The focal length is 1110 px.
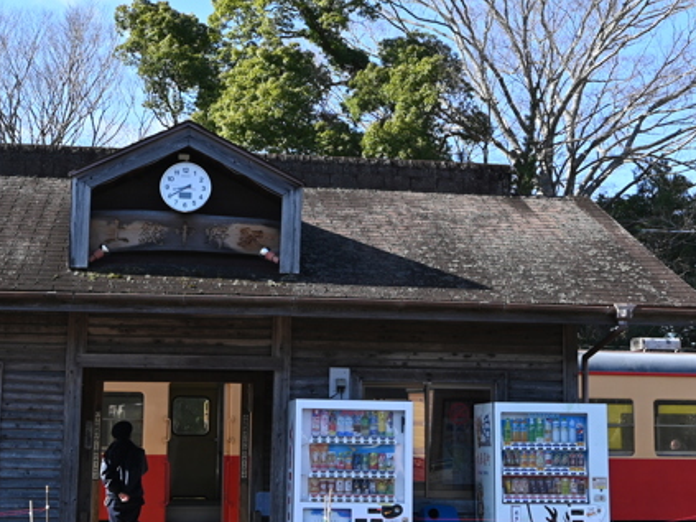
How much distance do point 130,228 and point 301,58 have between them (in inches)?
564

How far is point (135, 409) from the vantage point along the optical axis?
51.3 ft

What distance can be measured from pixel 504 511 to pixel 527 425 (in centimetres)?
84

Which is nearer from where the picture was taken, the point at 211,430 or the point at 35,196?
the point at 35,196

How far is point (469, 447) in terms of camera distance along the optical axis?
12.1 meters

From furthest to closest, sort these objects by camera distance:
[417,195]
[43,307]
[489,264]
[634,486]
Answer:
[634,486] > [417,195] > [489,264] > [43,307]

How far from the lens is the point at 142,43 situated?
2716cm

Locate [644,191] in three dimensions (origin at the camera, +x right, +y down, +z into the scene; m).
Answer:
(7.56, -1.78, 28.52)

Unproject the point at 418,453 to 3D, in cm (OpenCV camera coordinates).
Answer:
(75, 205, 1199)

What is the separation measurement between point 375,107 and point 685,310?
1448cm

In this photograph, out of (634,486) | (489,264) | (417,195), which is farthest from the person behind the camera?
(634,486)

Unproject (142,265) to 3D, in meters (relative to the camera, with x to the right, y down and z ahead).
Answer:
(-2.13, 0.05, 11.51)

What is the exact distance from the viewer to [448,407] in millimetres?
12170

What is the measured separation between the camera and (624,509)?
57.4 ft

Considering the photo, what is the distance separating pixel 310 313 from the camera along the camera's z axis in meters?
10.9

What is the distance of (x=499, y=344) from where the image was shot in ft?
39.6

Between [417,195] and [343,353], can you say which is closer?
[343,353]

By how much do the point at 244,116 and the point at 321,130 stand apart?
1.75m

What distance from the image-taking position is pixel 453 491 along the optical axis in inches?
474

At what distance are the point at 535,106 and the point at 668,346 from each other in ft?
29.9

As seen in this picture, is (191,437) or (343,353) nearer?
(343,353)

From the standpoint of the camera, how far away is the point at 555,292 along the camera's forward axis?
1175 centimetres

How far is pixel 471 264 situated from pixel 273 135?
12.6 m
